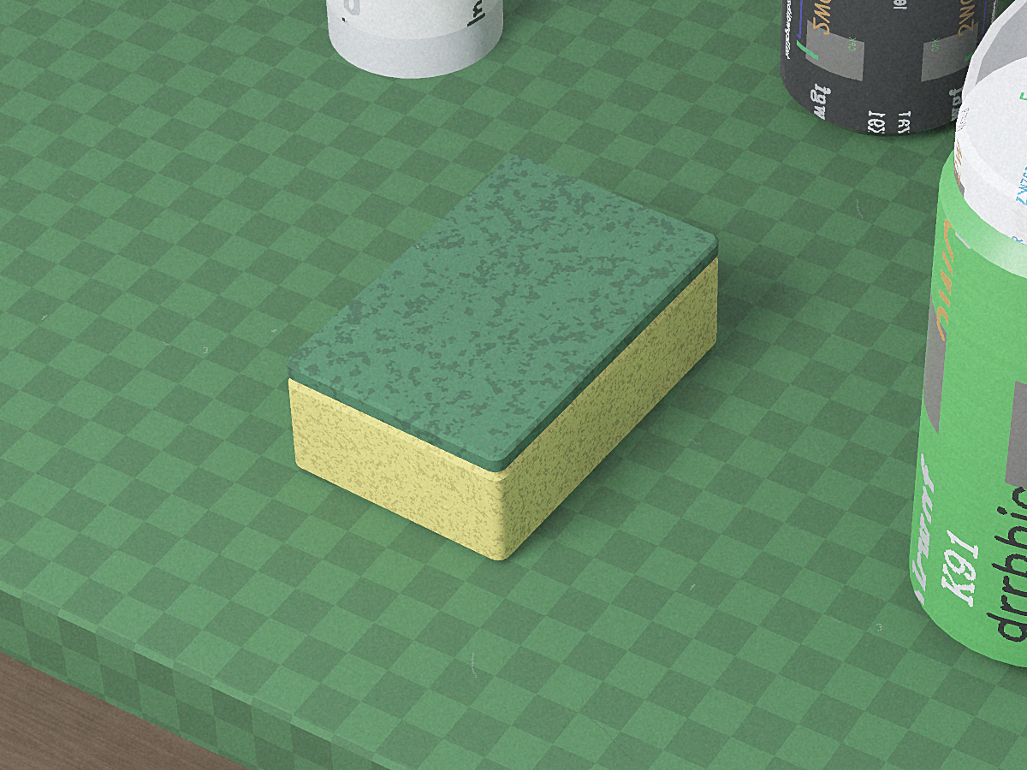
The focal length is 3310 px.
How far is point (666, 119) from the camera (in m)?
1.01
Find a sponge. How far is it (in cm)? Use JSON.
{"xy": [504, 354], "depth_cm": 86.9}
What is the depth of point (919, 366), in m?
0.92
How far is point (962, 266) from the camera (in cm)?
76.2
